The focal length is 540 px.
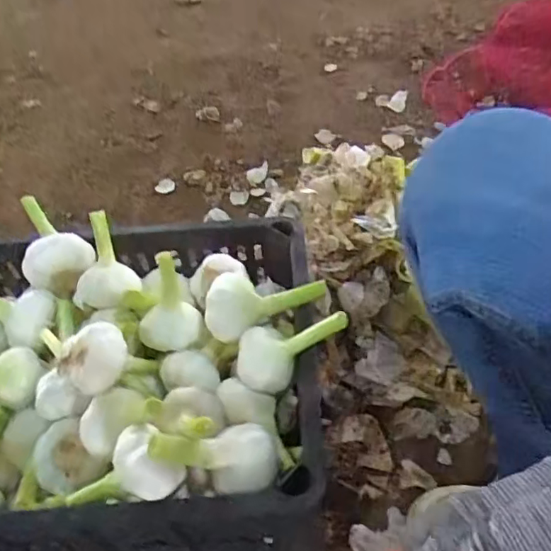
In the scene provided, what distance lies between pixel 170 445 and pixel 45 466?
121 mm

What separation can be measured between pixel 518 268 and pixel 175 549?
0.432m

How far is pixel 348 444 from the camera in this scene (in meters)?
0.609

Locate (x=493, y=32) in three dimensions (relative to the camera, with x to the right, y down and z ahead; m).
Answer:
(0.506, -0.564, 1.248)

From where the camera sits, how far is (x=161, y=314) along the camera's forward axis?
478mm

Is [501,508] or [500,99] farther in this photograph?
[500,99]

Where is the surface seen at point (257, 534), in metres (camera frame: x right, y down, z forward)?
(-0.018, 0.262, 0.544)

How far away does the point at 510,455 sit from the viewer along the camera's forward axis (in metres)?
0.408

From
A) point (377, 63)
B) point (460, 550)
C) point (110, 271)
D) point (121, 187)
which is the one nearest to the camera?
point (460, 550)

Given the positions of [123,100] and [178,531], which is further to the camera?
[123,100]

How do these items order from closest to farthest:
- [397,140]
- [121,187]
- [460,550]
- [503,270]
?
[460,550]
[503,270]
[121,187]
[397,140]

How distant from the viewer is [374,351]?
638 mm

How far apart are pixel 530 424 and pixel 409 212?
6.84 inches

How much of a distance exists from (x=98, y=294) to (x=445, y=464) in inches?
16.84

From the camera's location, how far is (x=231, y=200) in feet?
3.067

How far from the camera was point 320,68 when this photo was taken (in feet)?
4.016

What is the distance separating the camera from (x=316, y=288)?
467 millimetres

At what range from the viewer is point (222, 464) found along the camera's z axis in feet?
1.287

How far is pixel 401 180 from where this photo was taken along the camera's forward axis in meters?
0.656

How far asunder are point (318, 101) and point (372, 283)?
61.5cm

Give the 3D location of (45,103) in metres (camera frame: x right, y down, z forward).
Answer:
(-0.463, -0.346, 1.081)

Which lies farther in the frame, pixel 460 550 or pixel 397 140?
pixel 397 140

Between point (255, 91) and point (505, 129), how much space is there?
0.810 meters
